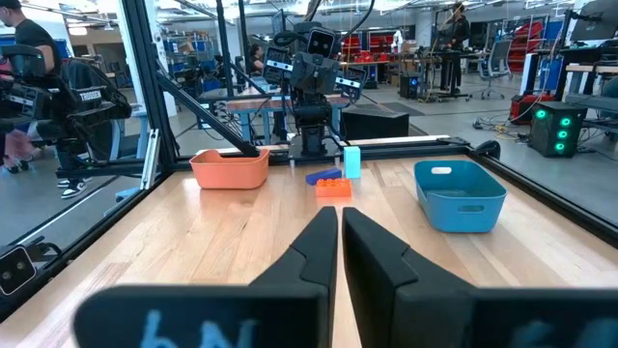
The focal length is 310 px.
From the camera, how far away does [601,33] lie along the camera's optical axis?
338.1 centimetres

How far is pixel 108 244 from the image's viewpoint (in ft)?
1.536

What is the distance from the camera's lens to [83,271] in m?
0.408

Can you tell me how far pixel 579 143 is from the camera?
10.967 feet

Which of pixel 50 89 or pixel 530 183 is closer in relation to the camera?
pixel 530 183

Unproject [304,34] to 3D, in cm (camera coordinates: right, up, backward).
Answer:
(-0.6, 27.2, -61.6)

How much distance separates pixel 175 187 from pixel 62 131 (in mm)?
317

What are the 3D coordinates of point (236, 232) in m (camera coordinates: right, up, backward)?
(-0.110, -0.094, -0.476)

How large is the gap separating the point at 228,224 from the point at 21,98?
56.6 centimetres

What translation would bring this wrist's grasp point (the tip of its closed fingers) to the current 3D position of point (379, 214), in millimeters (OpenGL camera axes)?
(105, -51, -395)

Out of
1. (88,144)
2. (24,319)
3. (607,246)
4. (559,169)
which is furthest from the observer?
(559,169)

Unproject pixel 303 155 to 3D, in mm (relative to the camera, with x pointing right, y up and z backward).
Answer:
(-10, 38, -748)

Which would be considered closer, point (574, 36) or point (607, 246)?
point (607, 246)

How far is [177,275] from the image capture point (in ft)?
1.269

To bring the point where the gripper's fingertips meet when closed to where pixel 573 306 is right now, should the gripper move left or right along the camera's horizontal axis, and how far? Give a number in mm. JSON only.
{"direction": "right", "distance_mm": 19}

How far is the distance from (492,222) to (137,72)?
30.23 inches

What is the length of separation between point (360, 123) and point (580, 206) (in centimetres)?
232.6

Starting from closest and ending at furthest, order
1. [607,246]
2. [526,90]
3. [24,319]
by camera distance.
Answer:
[24,319], [607,246], [526,90]

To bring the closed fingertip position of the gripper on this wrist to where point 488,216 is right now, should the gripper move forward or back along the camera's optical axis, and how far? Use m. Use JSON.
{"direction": "forward", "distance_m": 0.303}

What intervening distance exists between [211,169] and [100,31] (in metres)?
4.977

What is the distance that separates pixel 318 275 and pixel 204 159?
66.3 cm

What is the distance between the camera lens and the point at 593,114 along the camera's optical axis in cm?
337.7

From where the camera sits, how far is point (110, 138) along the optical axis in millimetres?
1906

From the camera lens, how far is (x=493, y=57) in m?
4.864

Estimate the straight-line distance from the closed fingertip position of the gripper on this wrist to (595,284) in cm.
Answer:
38.0

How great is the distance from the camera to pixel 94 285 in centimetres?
37.7
